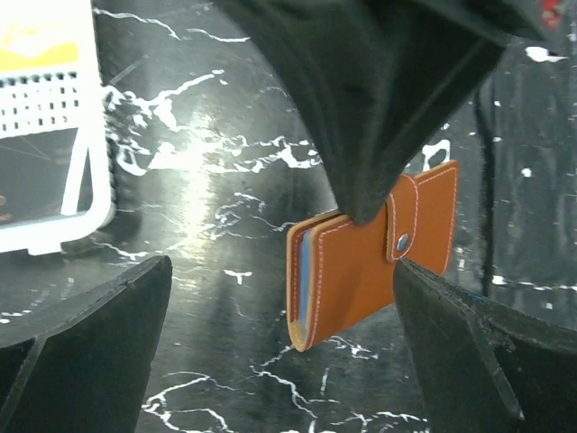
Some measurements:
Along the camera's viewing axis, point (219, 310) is 0.236 m out.
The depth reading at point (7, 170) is 0.229 m.
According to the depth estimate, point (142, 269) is 0.127 m from the camera.
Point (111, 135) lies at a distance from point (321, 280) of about 0.172 m.
